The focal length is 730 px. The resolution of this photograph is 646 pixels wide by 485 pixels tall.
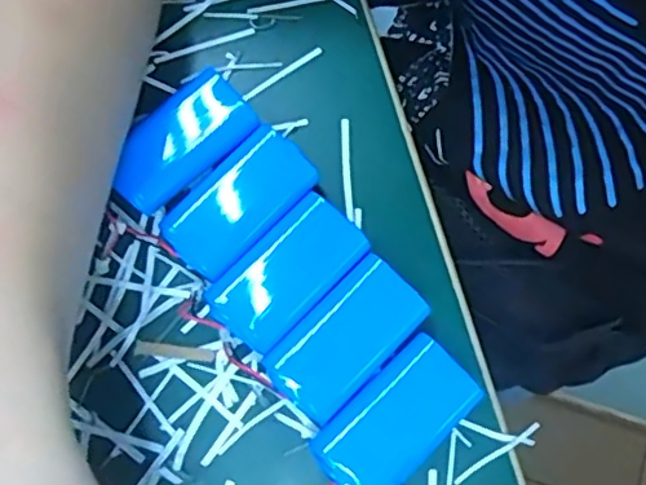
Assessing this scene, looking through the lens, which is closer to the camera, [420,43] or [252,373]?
[252,373]

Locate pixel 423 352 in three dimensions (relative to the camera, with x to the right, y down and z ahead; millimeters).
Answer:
(42, 46, 312)

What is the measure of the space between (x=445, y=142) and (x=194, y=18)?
0.150m

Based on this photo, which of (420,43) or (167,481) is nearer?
(167,481)

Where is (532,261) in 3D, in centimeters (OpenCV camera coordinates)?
(12.3, 1.1, 42.8)

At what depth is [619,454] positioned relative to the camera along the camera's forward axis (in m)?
1.013

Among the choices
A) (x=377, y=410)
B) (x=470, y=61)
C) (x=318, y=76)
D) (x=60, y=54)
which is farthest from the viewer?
(x=470, y=61)

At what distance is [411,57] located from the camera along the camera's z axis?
429 mm

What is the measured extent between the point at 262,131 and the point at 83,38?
0.088 m

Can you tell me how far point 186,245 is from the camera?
1.044 feet

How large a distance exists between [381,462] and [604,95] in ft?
0.626

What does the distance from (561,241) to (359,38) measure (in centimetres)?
16.7

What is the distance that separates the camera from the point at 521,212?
417mm

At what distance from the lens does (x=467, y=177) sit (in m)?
0.411

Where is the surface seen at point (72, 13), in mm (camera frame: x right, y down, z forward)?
(-94, -86, 272)

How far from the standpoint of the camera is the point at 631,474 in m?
1.002

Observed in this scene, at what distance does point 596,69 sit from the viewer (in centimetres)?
31.4

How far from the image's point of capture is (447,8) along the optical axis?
1.436 ft

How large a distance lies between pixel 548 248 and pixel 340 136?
0.507 ft

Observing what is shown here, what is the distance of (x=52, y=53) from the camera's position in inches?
10.43

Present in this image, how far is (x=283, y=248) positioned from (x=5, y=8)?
141 mm

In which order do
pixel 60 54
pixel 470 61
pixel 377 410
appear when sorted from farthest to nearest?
1. pixel 470 61
2. pixel 377 410
3. pixel 60 54

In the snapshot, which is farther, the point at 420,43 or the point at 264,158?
the point at 420,43
